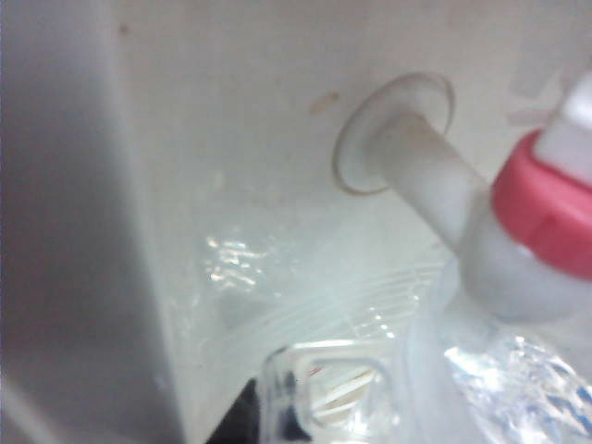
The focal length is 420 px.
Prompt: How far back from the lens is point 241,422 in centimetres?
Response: 8.2

